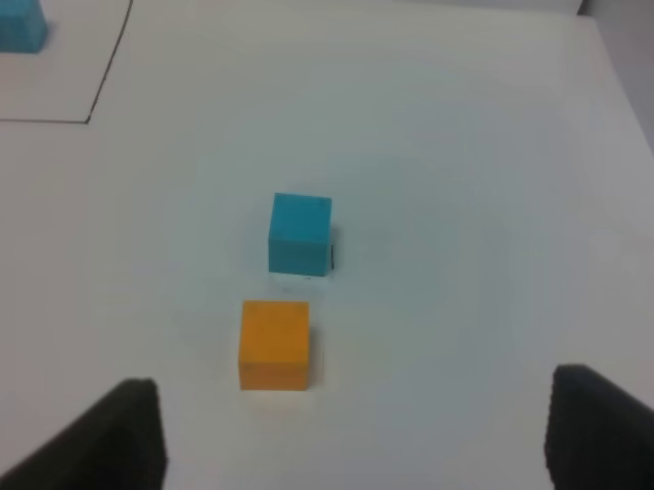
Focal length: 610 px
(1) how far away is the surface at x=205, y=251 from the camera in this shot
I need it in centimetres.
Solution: It's about 44.8 centimetres away.
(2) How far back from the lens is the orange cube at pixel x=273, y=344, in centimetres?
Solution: Depth: 35.7 centimetres.
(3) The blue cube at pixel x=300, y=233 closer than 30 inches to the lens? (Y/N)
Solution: Y
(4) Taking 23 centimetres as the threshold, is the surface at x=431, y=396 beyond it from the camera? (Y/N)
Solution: Y
